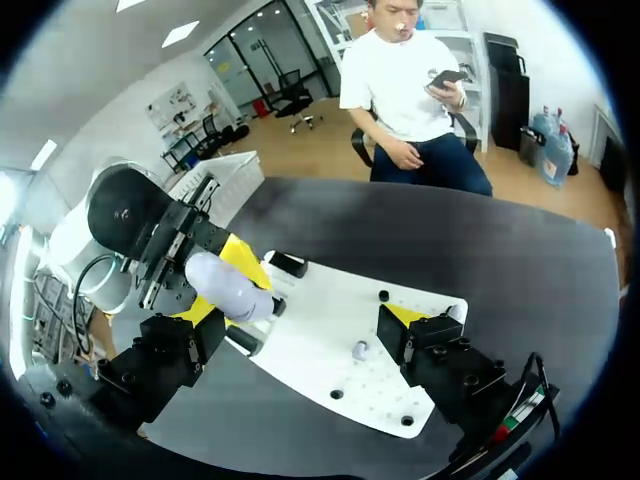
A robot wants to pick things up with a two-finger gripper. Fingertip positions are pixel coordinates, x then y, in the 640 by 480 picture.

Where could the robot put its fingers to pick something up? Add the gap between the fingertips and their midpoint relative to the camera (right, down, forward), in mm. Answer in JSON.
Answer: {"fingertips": [[346, 350], [378, 349]], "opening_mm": 33, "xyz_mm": [55, 120, 188]}

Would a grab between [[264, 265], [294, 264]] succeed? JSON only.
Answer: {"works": false, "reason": "finger_hits_object"}

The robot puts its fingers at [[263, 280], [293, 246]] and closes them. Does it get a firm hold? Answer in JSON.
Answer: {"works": true}

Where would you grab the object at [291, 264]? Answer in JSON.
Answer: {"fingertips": [[284, 281], [298, 257]]}

